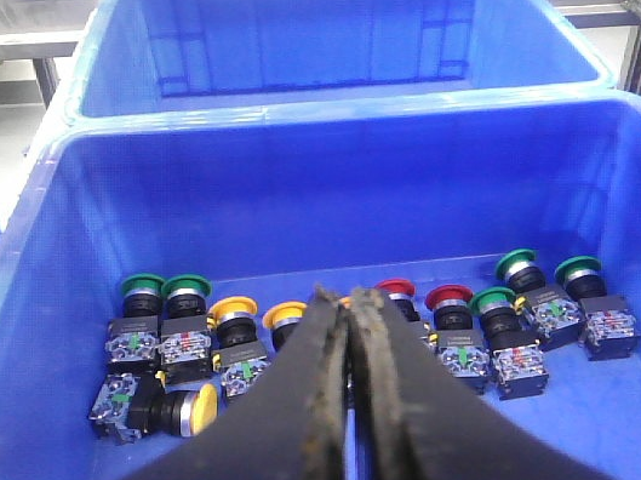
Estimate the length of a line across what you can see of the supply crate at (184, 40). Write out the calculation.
Physical size ≈ 43.2 cm
Edges: (81, 49), (563, 18)
Apparent size = √((563 - 81)² + (49 - 18)²) = 483 px
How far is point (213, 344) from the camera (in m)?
0.446
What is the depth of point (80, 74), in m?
0.474
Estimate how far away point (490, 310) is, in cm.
45.7
